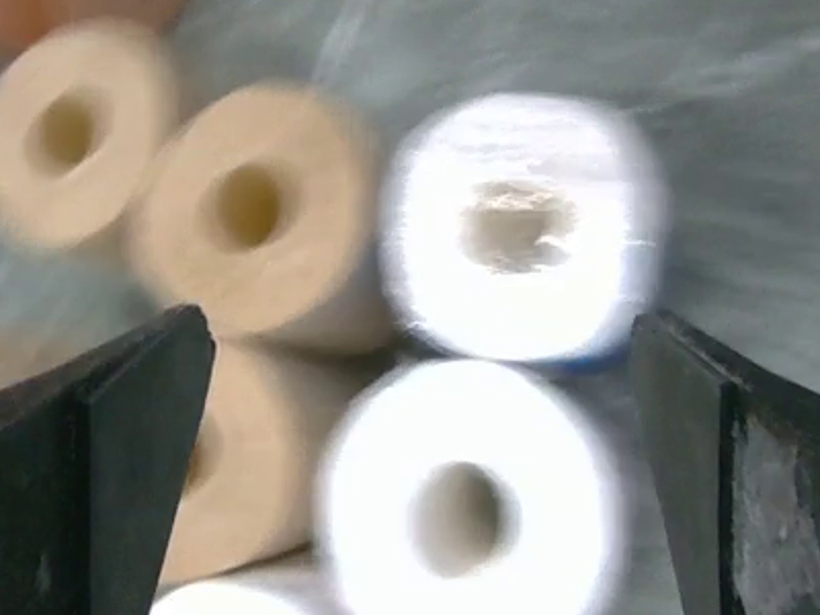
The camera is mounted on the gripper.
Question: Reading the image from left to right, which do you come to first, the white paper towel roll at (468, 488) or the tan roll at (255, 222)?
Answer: The tan roll

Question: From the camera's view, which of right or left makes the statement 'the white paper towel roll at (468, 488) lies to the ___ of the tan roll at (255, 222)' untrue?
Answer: Left

